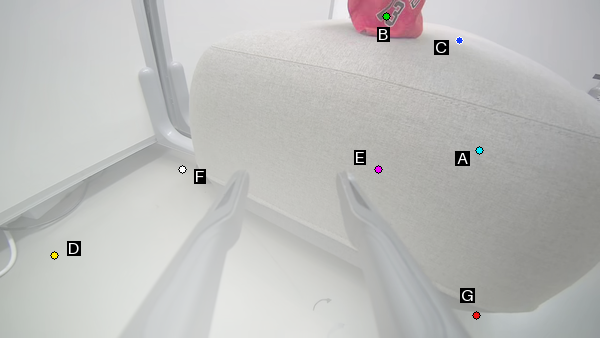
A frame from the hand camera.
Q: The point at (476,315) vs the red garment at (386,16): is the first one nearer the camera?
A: no
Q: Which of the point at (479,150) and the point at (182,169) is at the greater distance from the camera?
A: the point at (182,169)
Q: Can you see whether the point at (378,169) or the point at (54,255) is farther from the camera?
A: the point at (54,255)
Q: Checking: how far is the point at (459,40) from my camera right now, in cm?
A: 31.2 cm
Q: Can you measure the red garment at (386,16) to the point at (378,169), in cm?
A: 18.3 cm
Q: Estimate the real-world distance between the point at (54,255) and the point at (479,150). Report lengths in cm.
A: 65.8 cm
